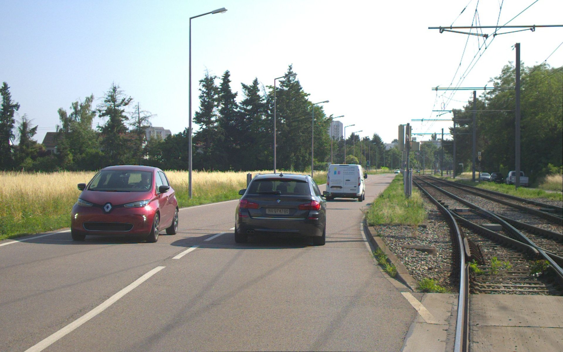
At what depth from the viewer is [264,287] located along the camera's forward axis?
12.7 meters

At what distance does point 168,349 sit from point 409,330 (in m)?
2.49

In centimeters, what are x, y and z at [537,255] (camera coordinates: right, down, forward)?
(507, 162, 1973)

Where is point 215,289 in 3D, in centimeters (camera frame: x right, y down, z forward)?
(-80, 144, 1252)

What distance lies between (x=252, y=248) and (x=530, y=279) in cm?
563

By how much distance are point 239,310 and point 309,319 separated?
36.1 inches

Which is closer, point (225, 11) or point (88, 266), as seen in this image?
point (88, 266)

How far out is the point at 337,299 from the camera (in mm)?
11763

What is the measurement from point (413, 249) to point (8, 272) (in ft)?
27.5

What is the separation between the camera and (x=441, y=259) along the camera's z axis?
1875cm

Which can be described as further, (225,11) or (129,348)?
(225,11)

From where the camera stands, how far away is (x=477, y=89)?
73.3m

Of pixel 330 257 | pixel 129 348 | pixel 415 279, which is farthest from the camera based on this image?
pixel 330 257

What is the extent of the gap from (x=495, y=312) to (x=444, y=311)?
1.77 ft

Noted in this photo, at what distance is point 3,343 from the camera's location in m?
8.32

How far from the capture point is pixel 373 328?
9.52 m

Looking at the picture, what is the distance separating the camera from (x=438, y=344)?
8806mm

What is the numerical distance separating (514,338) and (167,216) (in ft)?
41.8

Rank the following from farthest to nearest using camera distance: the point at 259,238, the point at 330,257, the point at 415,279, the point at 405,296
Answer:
the point at 259,238 → the point at 330,257 → the point at 415,279 → the point at 405,296

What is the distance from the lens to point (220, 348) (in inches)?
327

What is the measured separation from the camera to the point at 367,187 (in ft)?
172

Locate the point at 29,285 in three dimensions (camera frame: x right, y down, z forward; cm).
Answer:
(-306, 138, 1229)
